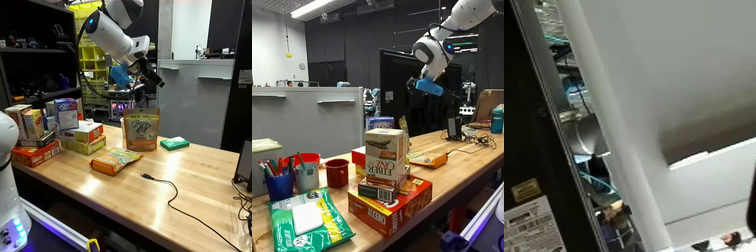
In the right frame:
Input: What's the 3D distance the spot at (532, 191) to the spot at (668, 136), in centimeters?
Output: 44cm
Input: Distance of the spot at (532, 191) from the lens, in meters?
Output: 0.77m
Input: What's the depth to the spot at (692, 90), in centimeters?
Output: 120cm
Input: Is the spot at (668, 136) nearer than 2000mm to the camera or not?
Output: yes
